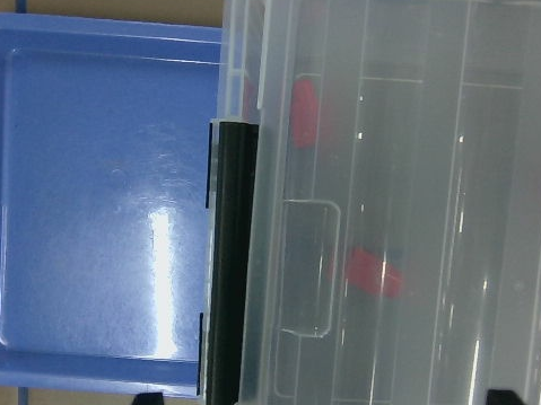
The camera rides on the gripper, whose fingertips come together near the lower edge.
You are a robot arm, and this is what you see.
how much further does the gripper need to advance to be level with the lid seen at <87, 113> Roughly 33.7 cm ahead of the tips.
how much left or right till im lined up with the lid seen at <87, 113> It's 19.8 cm left.
